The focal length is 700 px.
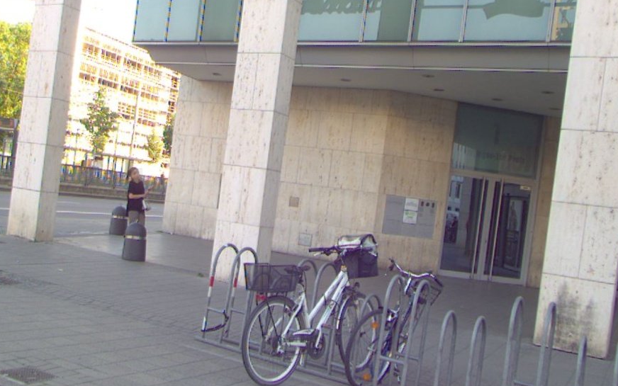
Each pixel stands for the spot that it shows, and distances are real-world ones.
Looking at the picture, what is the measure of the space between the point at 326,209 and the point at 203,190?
3.56 m

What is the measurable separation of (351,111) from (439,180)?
2678 mm

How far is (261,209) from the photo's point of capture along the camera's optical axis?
1135 cm

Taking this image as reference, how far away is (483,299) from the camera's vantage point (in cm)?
1406

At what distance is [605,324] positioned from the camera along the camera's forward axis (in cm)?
918

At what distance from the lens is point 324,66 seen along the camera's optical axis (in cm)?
1518

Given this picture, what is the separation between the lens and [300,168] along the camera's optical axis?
17868 millimetres

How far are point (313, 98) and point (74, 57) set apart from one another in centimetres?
625

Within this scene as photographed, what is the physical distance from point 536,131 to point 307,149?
23.9 feet

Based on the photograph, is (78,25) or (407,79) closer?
(78,25)

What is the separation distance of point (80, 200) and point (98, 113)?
628 inches

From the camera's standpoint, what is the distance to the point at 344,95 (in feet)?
57.5

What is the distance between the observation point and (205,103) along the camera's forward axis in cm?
1897

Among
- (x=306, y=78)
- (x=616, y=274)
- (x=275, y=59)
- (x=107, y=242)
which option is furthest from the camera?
(x=306, y=78)

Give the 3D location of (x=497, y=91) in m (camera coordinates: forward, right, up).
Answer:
(15.55, 3.97, 2.09)

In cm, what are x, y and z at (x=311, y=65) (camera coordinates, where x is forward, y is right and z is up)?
(1527, 2, 266)

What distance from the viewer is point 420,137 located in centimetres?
1732

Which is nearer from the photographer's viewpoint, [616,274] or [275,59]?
[616,274]

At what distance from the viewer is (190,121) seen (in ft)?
62.7

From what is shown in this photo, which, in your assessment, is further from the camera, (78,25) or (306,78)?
(306,78)

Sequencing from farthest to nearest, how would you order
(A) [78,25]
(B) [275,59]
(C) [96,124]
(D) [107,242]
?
(C) [96,124] > (D) [107,242] > (A) [78,25] > (B) [275,59]

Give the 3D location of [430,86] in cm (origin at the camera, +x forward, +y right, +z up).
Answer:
(1581, 263, 225)

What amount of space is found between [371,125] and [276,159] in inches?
241
